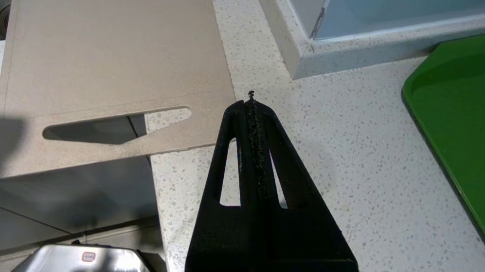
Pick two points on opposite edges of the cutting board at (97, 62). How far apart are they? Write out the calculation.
Real span ≈ 25.6 cm
Edges: (3, 62), (225, 62)
Apparent span = 225 - 3 = 222 px
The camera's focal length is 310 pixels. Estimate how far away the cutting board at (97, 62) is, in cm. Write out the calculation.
Distance from the camera = focal length × real span / apparent span = 310 × 25.6 / 222 = 35.7 cm
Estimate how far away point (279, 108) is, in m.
0.344
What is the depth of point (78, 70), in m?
0.354
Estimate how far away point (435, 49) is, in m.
0.355
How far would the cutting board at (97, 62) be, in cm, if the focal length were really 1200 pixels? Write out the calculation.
Distance from the camera = focal length × real span / apparent span = 1200 × 25.6 / 222 = 138.4 cm
